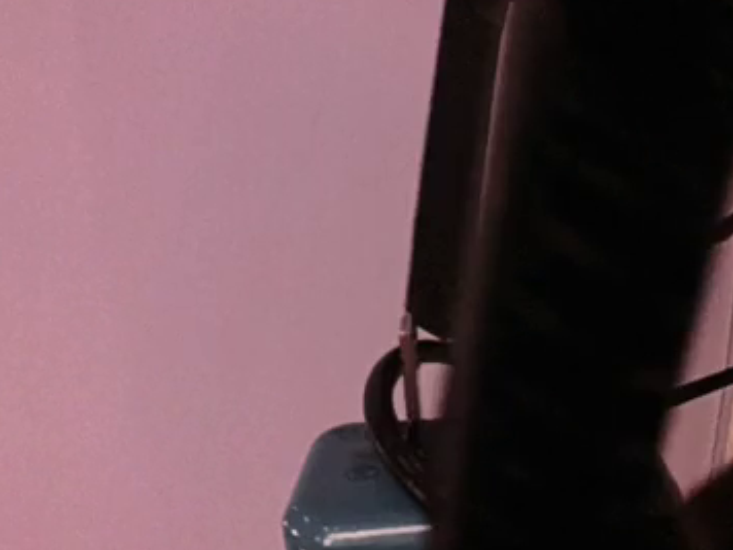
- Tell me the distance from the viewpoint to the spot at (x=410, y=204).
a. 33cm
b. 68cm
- b. 68cm
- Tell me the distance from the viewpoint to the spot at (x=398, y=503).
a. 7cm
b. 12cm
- a. 7cm
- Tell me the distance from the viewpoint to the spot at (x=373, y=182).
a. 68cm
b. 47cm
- a. 68cm
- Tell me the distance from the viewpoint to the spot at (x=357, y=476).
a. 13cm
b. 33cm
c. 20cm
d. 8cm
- d. 8cm
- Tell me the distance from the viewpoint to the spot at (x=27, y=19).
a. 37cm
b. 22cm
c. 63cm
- c. 63cm
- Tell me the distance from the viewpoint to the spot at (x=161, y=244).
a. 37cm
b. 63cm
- b. 63cm
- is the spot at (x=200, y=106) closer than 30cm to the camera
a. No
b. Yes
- a. No
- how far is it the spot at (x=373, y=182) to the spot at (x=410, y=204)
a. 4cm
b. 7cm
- a. 4cm
